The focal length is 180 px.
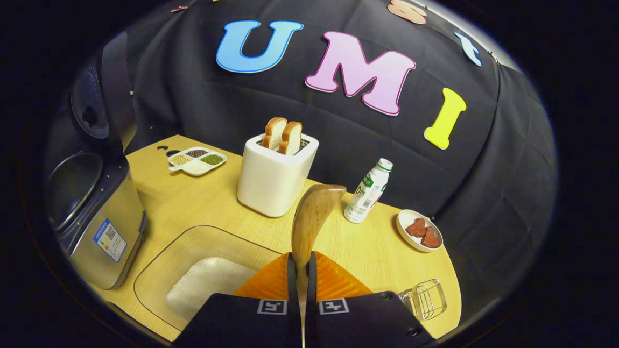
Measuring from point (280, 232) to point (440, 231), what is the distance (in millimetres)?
927

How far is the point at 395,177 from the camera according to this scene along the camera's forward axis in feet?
2.240

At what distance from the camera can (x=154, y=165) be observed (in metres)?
0.376

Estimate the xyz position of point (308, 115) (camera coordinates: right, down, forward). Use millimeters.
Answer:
(-3, -233, 585)

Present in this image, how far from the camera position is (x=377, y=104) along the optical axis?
1.807 ft

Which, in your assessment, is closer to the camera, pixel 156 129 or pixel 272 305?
pixel 272 305

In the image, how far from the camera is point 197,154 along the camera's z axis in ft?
1.581

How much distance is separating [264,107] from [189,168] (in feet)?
1.150

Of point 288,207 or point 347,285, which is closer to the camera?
point 347,285

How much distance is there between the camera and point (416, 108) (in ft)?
1.779

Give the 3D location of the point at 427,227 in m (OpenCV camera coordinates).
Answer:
(0.408, 0.206, 0.467)

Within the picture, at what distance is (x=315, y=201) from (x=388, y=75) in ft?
2.141

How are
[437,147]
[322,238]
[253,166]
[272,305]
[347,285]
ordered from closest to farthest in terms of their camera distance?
[272,305], [347,285], [253,166], [322,238], [437,147]

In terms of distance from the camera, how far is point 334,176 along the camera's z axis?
2.258 ft

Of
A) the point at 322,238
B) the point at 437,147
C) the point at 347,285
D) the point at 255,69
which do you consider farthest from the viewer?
the point at 437,147

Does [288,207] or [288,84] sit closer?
[288,207]

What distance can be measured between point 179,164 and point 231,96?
341 millimetres

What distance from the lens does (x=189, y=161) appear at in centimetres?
42.3

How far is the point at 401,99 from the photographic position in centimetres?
53.3

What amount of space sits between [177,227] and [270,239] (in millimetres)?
193

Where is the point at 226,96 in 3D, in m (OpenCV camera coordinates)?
(-0.307, -0.334, 0.540)

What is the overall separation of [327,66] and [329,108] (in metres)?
0.181

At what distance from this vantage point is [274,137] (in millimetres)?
344
